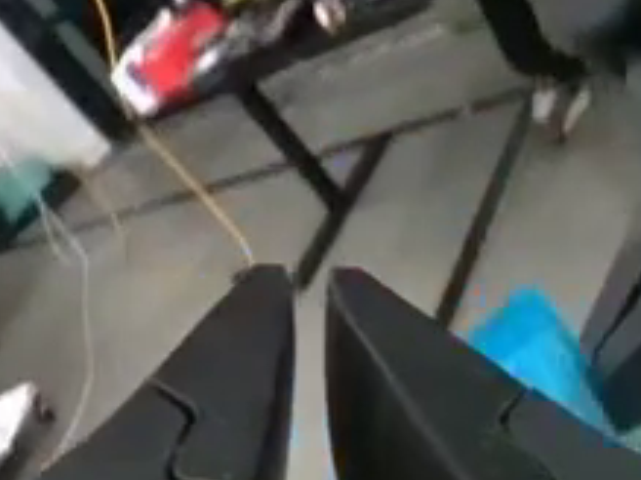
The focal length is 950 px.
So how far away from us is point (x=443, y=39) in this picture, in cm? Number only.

381.2

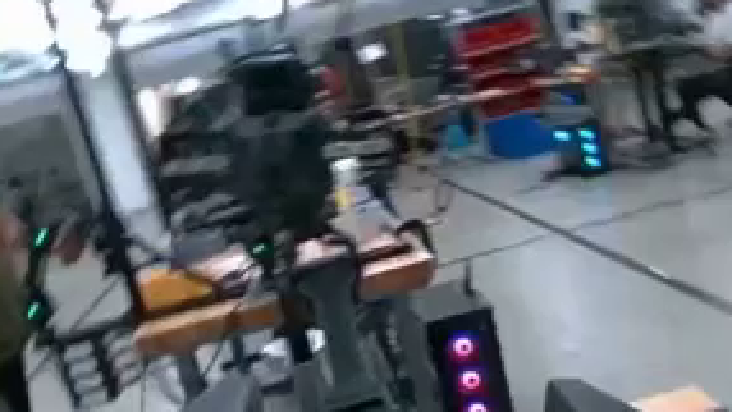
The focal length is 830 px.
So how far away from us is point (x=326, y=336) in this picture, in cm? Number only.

83.6

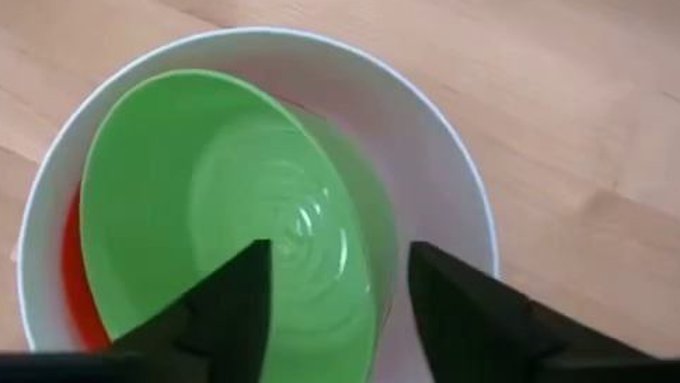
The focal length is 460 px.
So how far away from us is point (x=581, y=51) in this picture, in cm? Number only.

21.0

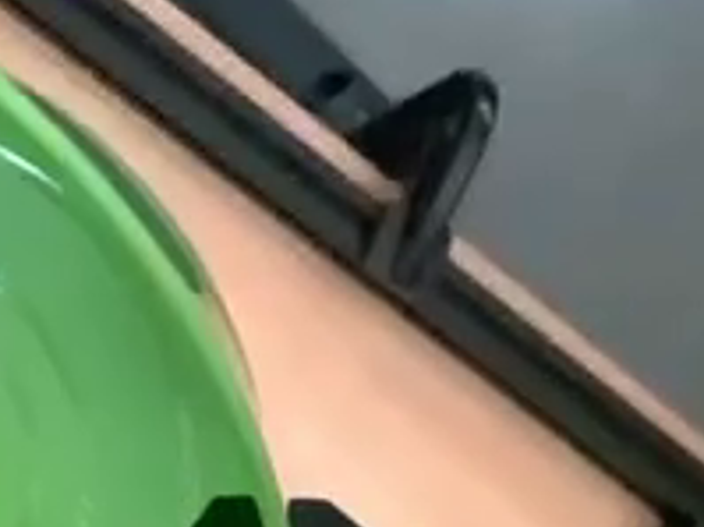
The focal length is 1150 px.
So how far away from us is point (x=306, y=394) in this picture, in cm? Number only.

38.6

